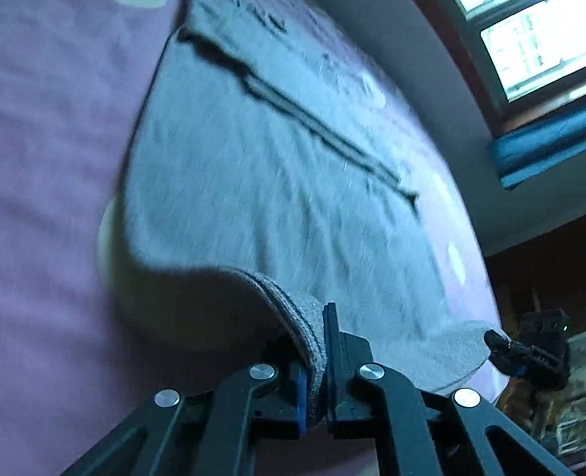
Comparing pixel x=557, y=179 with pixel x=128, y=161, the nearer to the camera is pixel x=128, y=161.
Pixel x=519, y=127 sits 1064 mm from the camera.
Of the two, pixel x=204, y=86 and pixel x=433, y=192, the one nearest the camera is pixel x=204, y=86.
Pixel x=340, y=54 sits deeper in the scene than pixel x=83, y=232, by 454 mm.
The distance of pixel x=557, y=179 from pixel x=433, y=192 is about 1576 mm.
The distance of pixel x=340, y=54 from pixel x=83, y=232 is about 637 mm.
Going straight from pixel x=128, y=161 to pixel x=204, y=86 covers 102 mm.
